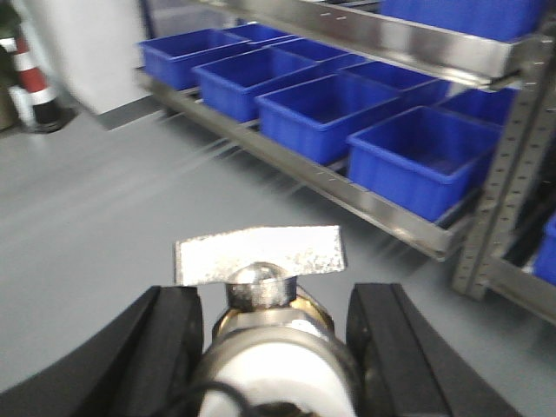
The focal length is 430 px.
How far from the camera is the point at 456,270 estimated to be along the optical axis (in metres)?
1.370

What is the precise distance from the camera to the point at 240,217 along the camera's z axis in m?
1.827

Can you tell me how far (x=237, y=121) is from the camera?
1722 mm

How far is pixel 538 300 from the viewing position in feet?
3.552

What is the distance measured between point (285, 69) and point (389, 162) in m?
0.938

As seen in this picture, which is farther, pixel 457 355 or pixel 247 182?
pixel 247 182

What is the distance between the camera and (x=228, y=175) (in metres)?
2.112

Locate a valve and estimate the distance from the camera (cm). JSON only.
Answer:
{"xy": [261, 256], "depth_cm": 11.7}

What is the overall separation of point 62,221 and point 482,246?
1.710m

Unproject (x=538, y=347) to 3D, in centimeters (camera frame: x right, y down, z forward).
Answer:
(77.9, 45.6, 123.8)

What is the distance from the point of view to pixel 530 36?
862mm

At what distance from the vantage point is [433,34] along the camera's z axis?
92.3 cm

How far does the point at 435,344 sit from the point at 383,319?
1.3 cm

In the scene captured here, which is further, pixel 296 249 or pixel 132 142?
pixel 132 142

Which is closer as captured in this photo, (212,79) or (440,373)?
(440,373)

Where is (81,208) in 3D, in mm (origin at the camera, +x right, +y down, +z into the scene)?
(-876, 96, 2032)

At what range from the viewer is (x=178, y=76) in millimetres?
2027

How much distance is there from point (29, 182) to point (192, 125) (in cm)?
92.6
